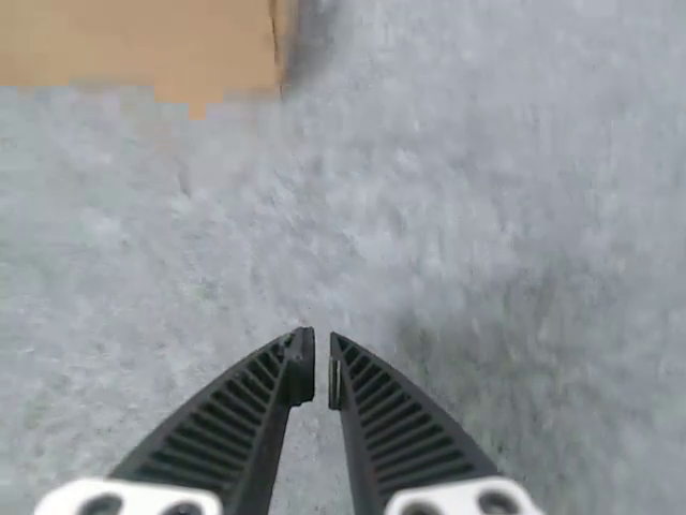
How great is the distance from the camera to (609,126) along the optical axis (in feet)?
0.87

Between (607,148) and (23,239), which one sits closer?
(23,239)

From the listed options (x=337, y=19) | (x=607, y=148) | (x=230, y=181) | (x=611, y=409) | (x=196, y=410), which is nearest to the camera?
(x=196, y=410)

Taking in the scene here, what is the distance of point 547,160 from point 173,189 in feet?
0.62

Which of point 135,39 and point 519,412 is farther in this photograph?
point 135,39

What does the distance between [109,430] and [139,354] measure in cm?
3.0

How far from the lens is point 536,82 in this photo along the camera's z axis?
10.96 inches

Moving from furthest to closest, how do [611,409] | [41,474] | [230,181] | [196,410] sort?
[230,181] > [611,409] > [41,474] > [196,410]

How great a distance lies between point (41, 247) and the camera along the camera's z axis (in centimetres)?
21.6

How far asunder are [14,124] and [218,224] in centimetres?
12.3

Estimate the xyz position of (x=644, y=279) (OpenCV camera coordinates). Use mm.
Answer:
(135, 10, 225)

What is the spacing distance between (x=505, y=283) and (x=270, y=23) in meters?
0.16

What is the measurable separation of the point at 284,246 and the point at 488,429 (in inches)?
4.59

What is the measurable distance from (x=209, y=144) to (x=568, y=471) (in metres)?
0.22

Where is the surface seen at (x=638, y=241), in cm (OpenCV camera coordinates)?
(13.7, -0.8, 23.4)

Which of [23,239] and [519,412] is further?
[23,239]

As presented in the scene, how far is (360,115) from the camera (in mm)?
260

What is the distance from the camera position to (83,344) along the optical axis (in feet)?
0.65

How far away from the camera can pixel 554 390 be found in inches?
7.89

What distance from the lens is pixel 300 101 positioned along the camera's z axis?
0.861 ft

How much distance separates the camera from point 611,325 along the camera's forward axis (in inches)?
8.41

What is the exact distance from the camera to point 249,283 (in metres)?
0.21

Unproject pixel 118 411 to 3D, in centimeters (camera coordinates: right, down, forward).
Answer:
(-9.1, 6.0, 18.9)
